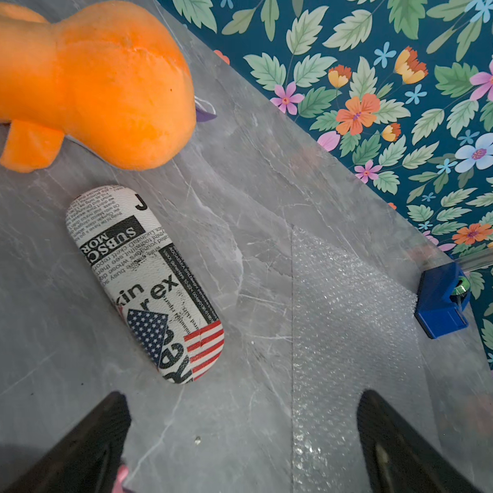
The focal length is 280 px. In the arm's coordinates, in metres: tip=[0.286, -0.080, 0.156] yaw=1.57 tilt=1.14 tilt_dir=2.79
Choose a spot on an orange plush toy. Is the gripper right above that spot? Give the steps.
Orange plush toy: pixel (90, 77)
Going straight down, the gripper lands at: (128, 416)
Offset right in the image ≈ -0.090 m
Offset up in the image ≈ 0.186 m
Image right, in the arm's axes = (cos(yaw), sin(yaw)) = (cos(1.57), sin(1.57)) = (0.001, 1.000)
Image up, in the arm's axes = (-sin(yaw), cos(yaw)) = (-1.000, 0.001)
Move = offset right * image right + offset up * image up = -0.090 * (0.001, 1.000) + 0.186 * (-1.000, 0.001) = (-0.186, -0.090) m
Target = tip + move = (0.286, -0.080) + (-0.186, -0.090) = (0.100, -0.170) m
Distance to move = sqrt((-0.186)^2 + (-0.090)^2) = 0.207 m
Lined up (within 0.02 m)? 0.207 >= 0.02, so no
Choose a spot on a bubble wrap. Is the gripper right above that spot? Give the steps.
Bubble wrap: pixel (356, 325)
Going straight down, the gripper lands at: (128, 416)
Offset right in the image ≈ 0.289 m
Offset up in the image ≈ 0.109 m
Image right, in the arm's axes = (cos(yaw), sin(yaw)) = (cos(1.57), sin(1.57)) = (0.001, 1.000)
Image up, in the arm's axes = (-sin(yaw), cos(yaw)) = (-1.000, 0.001)
Move = offset right * image right + offset up * image up = 0.289 * (0.001, 1.000) + 0.109 * (-1.000, 0.001) = (-0.109, 0.289) m
Target = tip + move = (0.286, -0.080) + (-0.109, 0.289) = (0.177, 0.209) m
Distance to move = sqrt((-0.109)^2 + 0.289^2) = 0.309 m
Lined up (within 0.02 m)? 0.309 >= 0.02, so no
